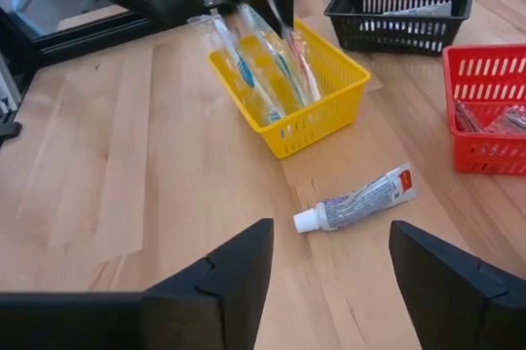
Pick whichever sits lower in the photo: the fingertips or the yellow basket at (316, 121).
the fingertips

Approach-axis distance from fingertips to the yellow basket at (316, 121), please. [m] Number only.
0.189

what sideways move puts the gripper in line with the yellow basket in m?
left: 0.004

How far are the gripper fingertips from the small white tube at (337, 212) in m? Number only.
0.137

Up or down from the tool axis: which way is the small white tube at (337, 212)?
down

